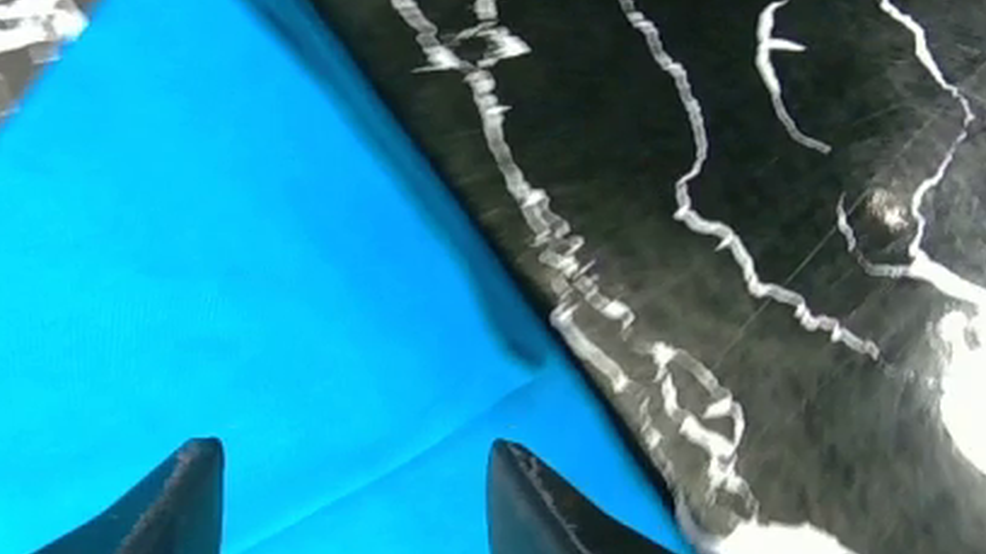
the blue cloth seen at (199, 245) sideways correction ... 3.7 cm to the left
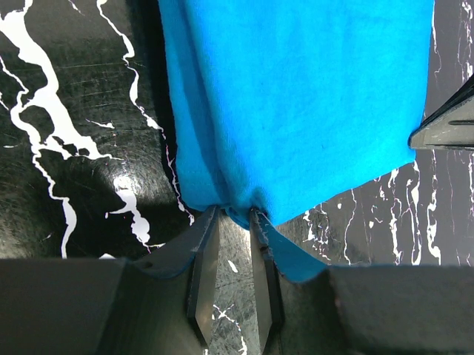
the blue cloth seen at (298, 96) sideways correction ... 3.6 cm to the right
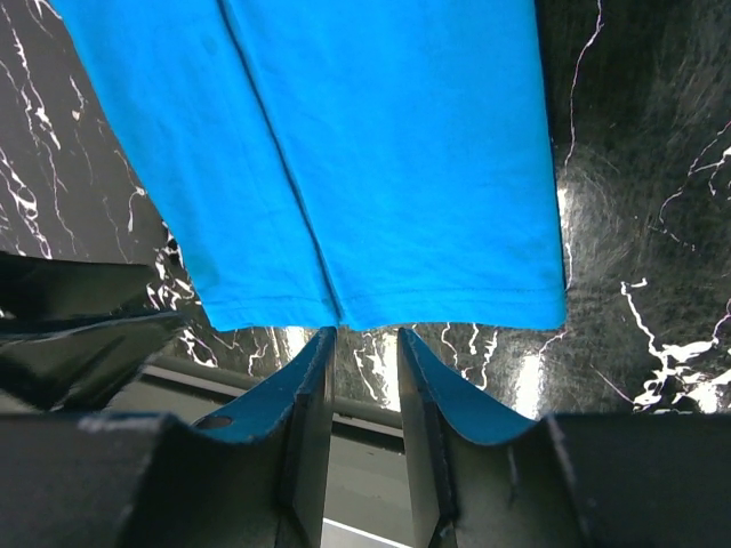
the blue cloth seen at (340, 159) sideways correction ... 1.2 cm to the left
